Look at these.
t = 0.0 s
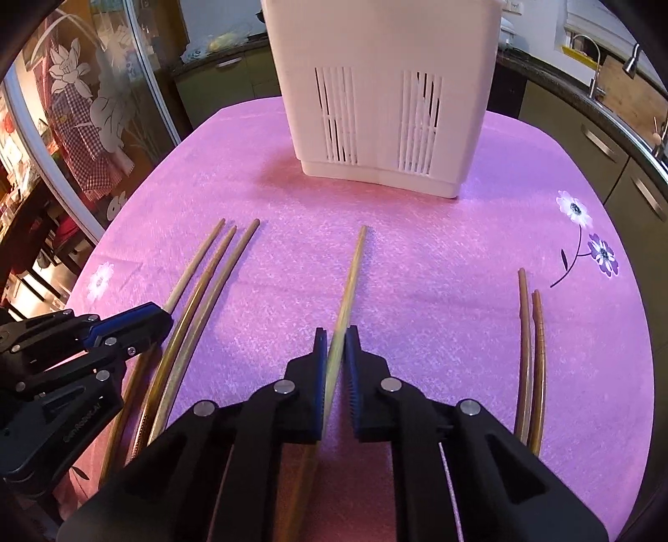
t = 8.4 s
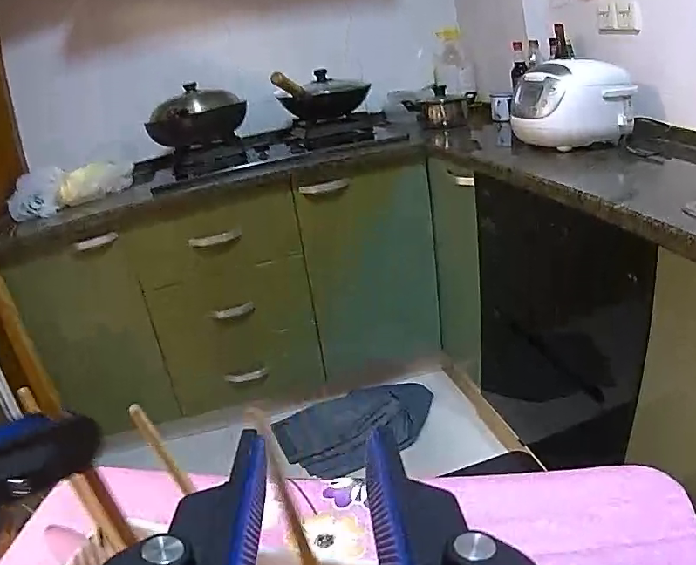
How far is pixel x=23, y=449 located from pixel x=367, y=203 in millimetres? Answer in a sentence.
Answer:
The distance separating pixel x=23, y=449 and pixel x=367, y=203 is roughly 1424mm.
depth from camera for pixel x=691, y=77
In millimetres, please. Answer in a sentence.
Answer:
From the lens, pixel x=691, y=77 is about 1092mm away.
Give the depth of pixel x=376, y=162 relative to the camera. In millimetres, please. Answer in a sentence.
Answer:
The distance between the lens and pixel x=376, y=162 is 1481mm.
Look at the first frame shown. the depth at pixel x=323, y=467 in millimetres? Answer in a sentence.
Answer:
The distance between the camera and pixel x=323, y=467 comes out to 95mm.
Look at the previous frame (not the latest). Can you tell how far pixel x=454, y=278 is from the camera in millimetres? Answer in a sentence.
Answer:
Pixel x=454, y=278 appears at a camera distance of 142mm.
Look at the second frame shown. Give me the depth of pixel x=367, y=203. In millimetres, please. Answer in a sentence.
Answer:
The distance between the lens and pixel x=367, y=203 is 1515mm.
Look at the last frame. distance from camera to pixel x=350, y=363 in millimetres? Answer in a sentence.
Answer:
The distance between the lens and pixel x=350, y=363 is 1709mm.
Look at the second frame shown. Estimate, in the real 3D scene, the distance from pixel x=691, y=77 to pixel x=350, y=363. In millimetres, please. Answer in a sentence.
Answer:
Pixel x=691, y=77 and pixel x=350, y=363 are 1326mm apart.
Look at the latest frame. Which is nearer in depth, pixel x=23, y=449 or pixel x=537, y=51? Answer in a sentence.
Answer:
Of pixel x=23, y=449 and pixel x=537, y=51, the one in front from the camera's view is pixel x=23, y=449.
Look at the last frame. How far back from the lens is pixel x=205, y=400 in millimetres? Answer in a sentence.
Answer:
In camera coordinates, pixel x=205, y=400 has a depth of 1607mm.
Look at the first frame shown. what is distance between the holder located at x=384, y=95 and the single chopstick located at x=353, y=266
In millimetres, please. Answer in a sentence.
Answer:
The distance of the holder located at x=384, y=95 from the single chopstick located at x=353, y=266 is about 108mm.
